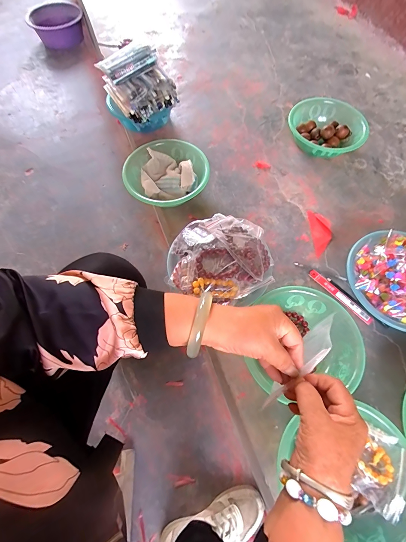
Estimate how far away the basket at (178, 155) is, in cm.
75.0
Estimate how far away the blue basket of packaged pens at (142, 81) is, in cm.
78.1
